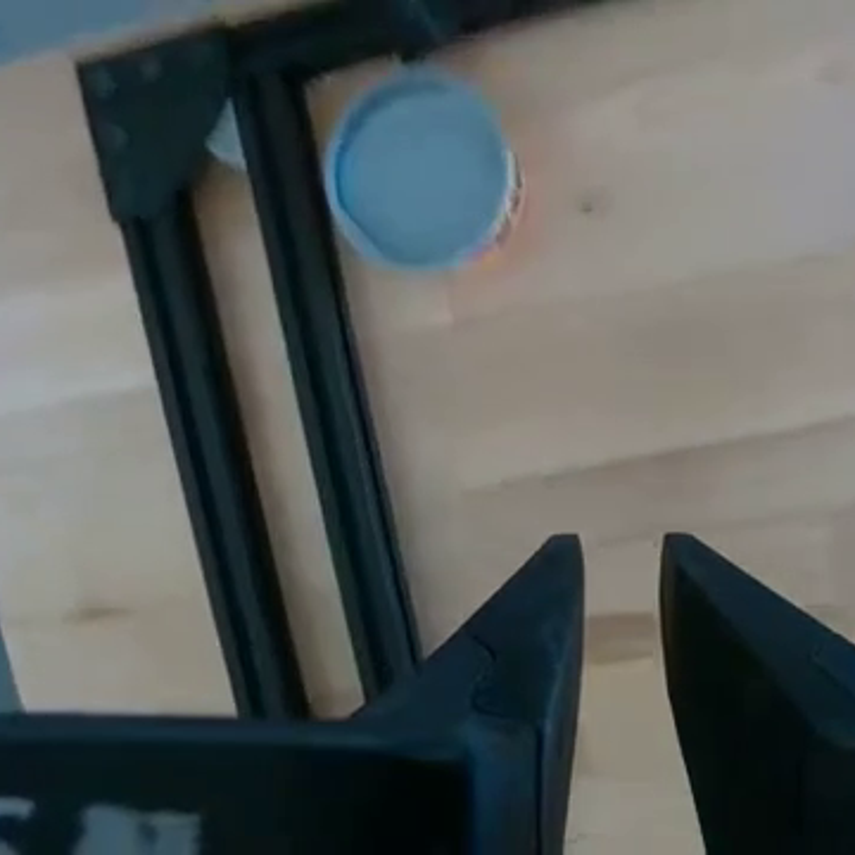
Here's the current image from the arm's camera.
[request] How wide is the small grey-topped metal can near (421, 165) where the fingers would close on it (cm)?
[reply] The small grey-topped metal can near (421, 165) is approximately 6.3 centimeters in width.
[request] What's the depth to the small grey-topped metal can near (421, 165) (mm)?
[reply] The estimated depth of the small grey-topped metal can near (421, 165) from the camera is 257 millimeters.
